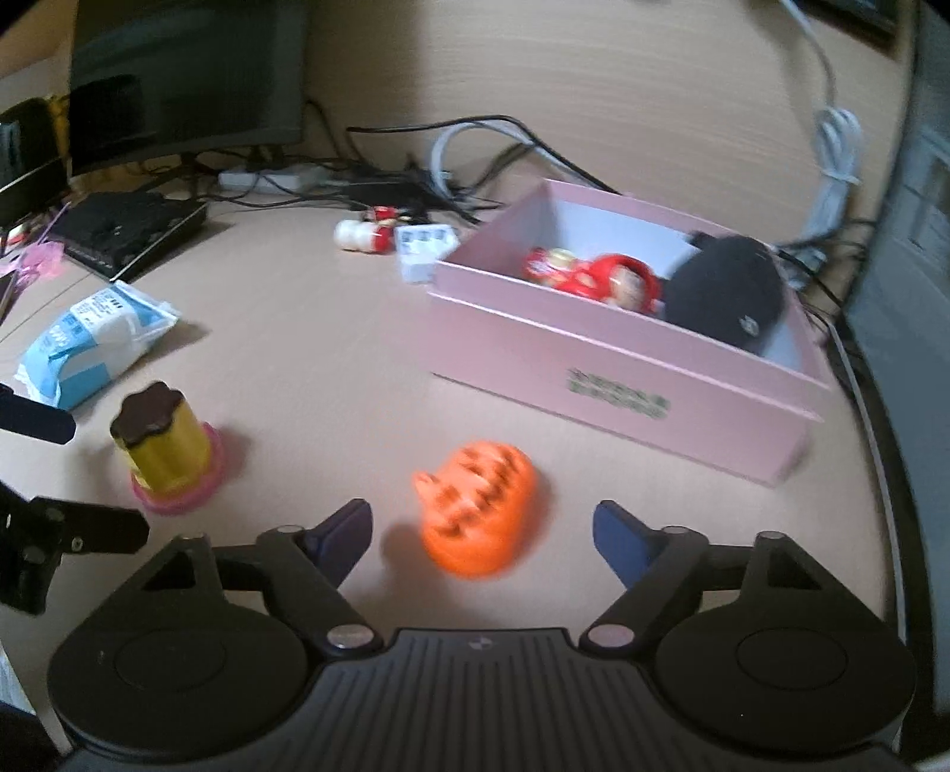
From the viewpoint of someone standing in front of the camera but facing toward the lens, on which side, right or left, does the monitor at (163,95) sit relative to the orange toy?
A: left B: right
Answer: B
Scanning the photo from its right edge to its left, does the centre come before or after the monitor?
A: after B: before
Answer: B
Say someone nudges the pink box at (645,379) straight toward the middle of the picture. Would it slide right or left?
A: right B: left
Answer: B
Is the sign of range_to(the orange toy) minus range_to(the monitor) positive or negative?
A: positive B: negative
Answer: B
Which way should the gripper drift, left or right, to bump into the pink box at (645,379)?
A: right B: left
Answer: A
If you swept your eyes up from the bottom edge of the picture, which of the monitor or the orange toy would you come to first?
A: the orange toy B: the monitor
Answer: A
